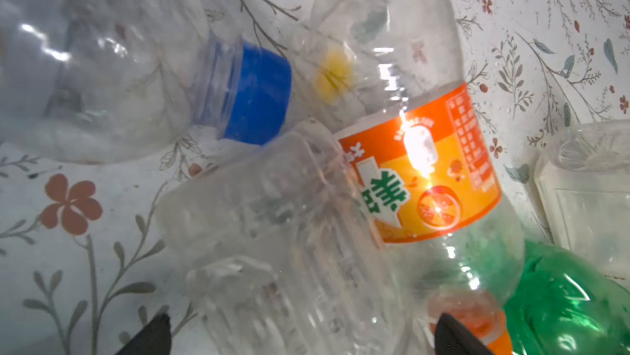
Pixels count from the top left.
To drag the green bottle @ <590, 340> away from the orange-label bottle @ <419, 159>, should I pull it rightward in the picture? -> yes
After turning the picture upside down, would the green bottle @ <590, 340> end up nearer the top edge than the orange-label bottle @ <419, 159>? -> yes
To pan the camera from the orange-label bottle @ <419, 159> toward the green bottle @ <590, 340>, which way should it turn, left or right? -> right
